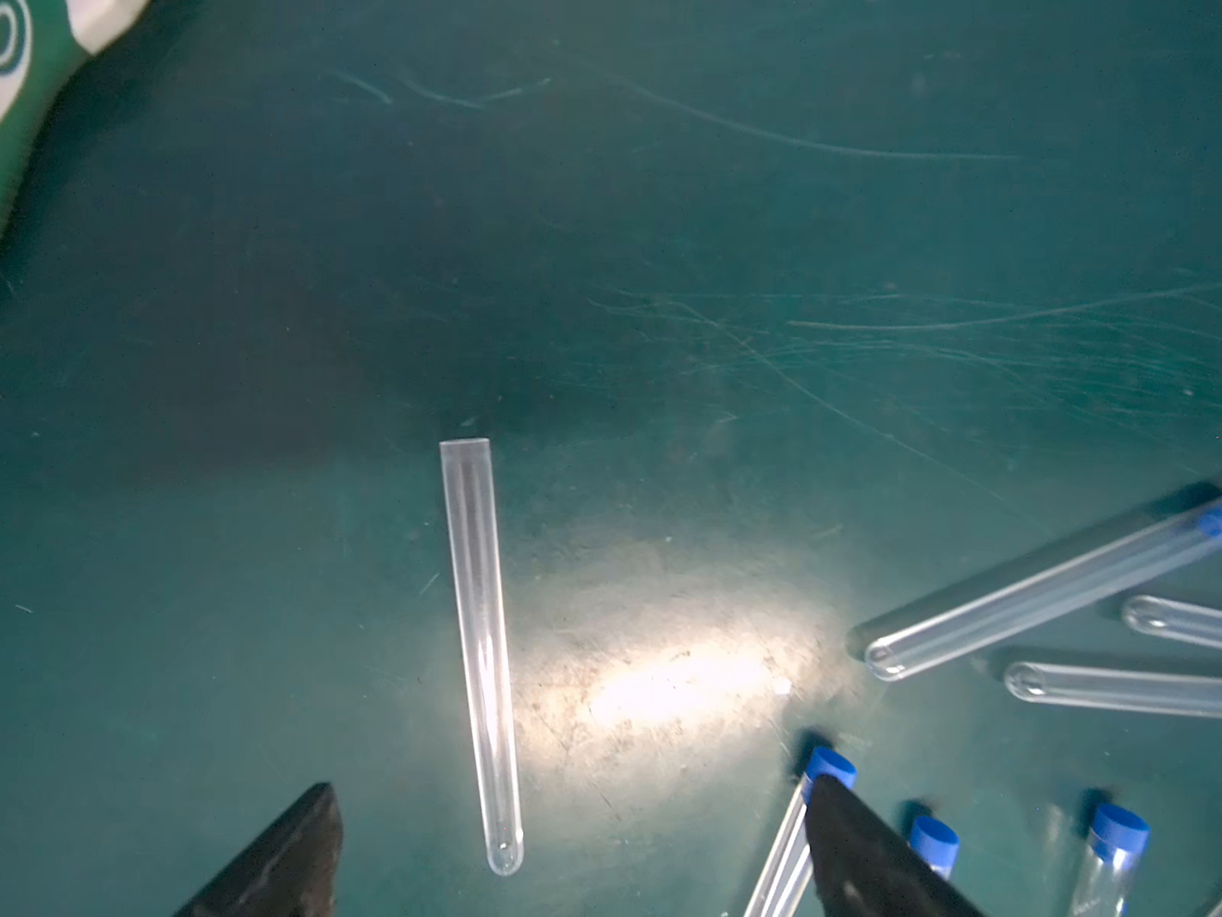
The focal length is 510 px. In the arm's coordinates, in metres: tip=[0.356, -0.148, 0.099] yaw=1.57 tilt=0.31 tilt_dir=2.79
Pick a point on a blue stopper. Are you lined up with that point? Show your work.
Blue stopper: pixel (934, 838)
Where the gripper would land: (547, 589)
Gap right in the picture ≈ 0.150 m
Gap up in the picture ≈ -0.101 m
Picture right, in the arm's axes = (cos(yaw), sin(yaw)) = (cos(1.57), sin(1.57)) = (0.001, 1.000)
Picture up, in the arm's axes = (-sin(yaw), cos(yaw)) = (-1.000, 0.001)
Move = gap right * picture right + gap up * picture up = 0.150 * (0.001, 1.000) + (-0.101) * (-1.000, 0.001) = (0.101, 0.150) m
New position = tip + move = (0.356, -0.148) + (0.101, 0.150) = (0.457, 0.002) m
Distance to move = sqrt(0.101^2 + 0.150^2) = 0.181 m
Lined up (within 0.02 m)? 0.181 >= 0.02, so no
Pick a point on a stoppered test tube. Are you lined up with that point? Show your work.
Stoppered test tube: pixel (1041, 682)
Where the gripper would land: (547, 589)
Gap right in the picture ≈ 0.198 m
Gap up in the picture ≈ -0.047 m
Picture right, in the arm's axes = (cos(yaw), sin(yaw)) = (cos(1.57), sin(1.57)) = (0.001, 1.000)
Picture up, in the arm's axes = (-sin(yaw), cos(yaw)) = (-1.000, 0.001)
Move = gap right * picture right + gap up * picture up = 0.198 * (0.001, 1.000) + (-0.047) * (-1.000, 0.001) = (0.047, 0.198) m
New position = tip + move = (0.356, -0.148) + (0.047, 0.198) = (0.403, 0.050) m
Distance to move = sqrt(0.047^2 + 0.198^2) = 0.204 m
Lined up (within 0.02 m)? 0.204 >= 0.02, so no
